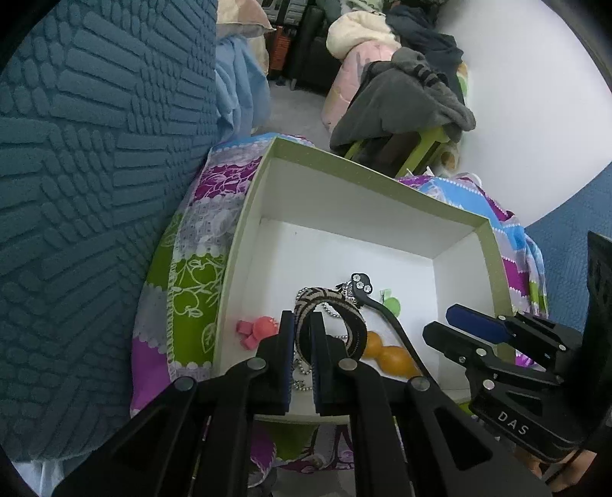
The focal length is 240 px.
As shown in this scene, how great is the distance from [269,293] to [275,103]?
130.4cm

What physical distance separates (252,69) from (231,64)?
118 millimetres

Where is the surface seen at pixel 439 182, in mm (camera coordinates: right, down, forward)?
(274, -148, 392)

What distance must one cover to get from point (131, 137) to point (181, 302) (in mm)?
109

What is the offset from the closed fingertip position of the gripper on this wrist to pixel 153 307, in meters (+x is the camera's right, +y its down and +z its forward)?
(-0.106, 0.002, 0.013)

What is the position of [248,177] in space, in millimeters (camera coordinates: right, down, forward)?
(-43, -65, 183)

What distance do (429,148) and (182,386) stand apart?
2.863 ft

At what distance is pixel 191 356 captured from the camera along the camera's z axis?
107 mm

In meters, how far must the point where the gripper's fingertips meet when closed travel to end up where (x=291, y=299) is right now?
0.096

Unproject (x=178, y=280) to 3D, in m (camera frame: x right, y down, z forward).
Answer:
(-0.072, 0.014, 0.124)

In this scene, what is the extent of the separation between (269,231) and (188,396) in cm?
20.6

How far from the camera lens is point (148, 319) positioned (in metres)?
0.137

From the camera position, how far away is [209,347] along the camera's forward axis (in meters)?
0.112

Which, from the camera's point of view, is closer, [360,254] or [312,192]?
[312,192]

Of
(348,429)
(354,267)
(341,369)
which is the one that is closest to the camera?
(341,369)

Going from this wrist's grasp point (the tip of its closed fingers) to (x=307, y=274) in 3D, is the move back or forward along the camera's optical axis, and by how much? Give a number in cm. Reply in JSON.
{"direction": "forward", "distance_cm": 11.1}

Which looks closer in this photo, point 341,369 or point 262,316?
point 341,369

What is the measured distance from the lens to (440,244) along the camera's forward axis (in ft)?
0.829

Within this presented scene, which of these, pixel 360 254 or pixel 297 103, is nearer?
pixel 360 254

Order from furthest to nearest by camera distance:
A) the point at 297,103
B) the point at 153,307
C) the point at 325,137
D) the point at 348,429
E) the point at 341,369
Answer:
the point at 297,103 > the point at 325,137 > the point at 348,429 > the point at 153,307 > the point at 341,369

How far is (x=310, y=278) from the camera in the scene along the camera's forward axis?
240 mm

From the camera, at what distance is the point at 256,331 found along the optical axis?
7.60 inches

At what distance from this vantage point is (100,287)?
102 mm

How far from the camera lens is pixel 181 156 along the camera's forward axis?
183mm

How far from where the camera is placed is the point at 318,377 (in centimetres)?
7.5

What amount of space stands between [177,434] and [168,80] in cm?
20.1

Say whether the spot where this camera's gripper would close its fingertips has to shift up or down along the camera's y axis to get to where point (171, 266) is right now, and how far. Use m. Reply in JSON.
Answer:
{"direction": "up", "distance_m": 0.029}
